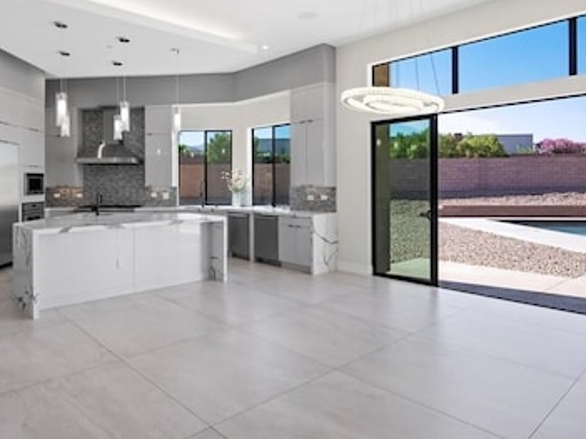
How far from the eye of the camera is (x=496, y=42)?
5292 millimetres

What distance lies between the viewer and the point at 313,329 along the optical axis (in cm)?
416

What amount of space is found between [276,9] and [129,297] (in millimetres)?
3840

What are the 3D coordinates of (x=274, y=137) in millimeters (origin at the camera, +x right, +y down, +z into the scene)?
(-427, -1615, 8186)

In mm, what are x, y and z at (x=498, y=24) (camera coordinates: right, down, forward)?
(2257, -2246, 5090)

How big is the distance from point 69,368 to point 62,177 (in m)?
5.48

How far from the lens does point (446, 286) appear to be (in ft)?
19.9

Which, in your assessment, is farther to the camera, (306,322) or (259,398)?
(306,322)

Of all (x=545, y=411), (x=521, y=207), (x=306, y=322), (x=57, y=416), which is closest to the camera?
(x=57, y=416)

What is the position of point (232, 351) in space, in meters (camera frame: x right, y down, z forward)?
(-0.53, 1.05, 3.53)

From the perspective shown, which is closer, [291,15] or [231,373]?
[231,373]

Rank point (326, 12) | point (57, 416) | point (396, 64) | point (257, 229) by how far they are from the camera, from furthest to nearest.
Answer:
1. point (257, 229)
2. point (396, 64)
3. point (326, 12)
4. point (57, 416)

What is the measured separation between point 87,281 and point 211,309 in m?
1.43

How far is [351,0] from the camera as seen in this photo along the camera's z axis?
15.9ft

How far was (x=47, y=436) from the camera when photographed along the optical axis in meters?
2.22

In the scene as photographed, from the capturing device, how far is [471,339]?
415 centimetres

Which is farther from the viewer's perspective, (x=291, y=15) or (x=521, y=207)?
(x=521, y=207)

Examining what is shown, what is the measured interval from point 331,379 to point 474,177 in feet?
21.8

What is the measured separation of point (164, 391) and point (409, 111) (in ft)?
10.1

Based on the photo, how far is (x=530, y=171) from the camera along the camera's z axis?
9.11m

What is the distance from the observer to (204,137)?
334 inches

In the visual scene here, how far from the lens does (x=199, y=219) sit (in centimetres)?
556

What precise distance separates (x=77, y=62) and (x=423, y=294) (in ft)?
18.8
